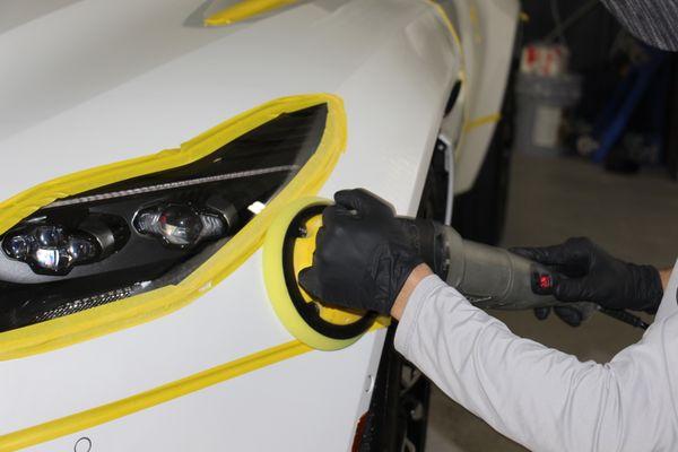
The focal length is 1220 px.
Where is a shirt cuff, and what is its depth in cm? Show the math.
Pixel: (415, 311)
Edges: (396, 348), (433, 275)
Size in the image = √((433 - 396)² + (348 - 275)²) = 82 px
True size ≈ 8.4 cm
Distance = focal length · true size / size in the image = 1220 · 8.4 / 82 = 125.0 cm
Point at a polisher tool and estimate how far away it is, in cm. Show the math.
Pixel: (436, 252)
Edges: (267, 272), (640, 320)
Size in the image = √((640 - 267)² + (320 - 272)²) = 376 px
True size ≈ 40.2 cm
Distance = focal length · true size / size in the image = 1220 · 40.2 / 376 = 130.4 cm
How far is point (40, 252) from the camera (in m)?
1.17
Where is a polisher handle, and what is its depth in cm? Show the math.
Pixel: (486, 270)
Edges: (405, 225), (585, 315)
Size in the image = √((585 - 405)² + (315 - 225)²) = 201 px
True size ≈ 23.0 cm
Distance = focal length · true size / size in the image = 1220 · 23.0 / 201 = 139.6 cm
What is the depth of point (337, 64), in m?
1.39
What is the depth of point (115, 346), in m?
1.13
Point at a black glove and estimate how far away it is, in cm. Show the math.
Pixel: (598, 276)
Edges: (512, 249), (661, 297)
Size in the image = √((661 - 512)² + (297 - 249)²) = 157 px
True size ≈ 19.7 cm
Distance = focal length · true size / size in the image = 1220 · 19.7 / 157 = 153.1 cm
